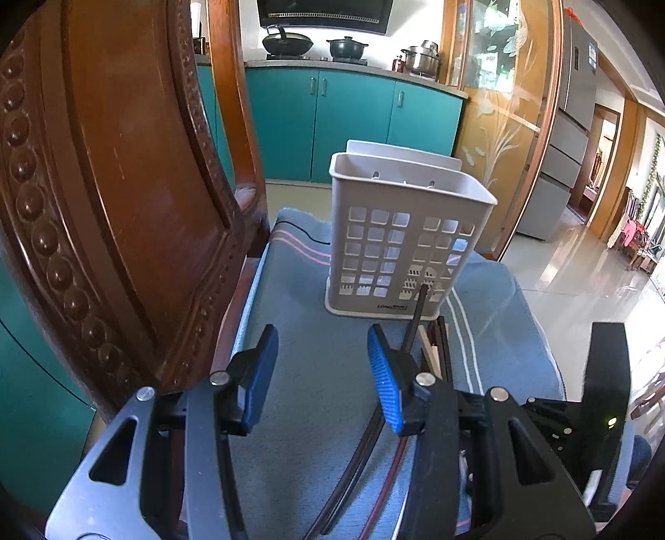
Estimate depth: the spot at pixel (109, 311).
=> That's 7.2 centimeters.
Distance of the spot at pixel (321, 383) from the lens?
=> Roughly 20.4 centimeters.
Is the spot at pixel (241, 357) further away from the camera than the spot at pixel (406, 258)?
=> No.
what is distance of the spot at pixel (370, 208) to the camera
=> Close to 18.2 centimeters.
So how far away from us is the spot at pixel (456, 197) in this picture?
=> Roughly 16.5 centimeters.
how far between the spot at pixel (264, 103) and the spot at pixel (321, 383)
=> About 141.9 centimeters.
In three-dimensional space, how far apart are the spot at pixel (241, 357) and the spot at pixel (370, 208)?
=> The distance is about 13.7 centimeters.
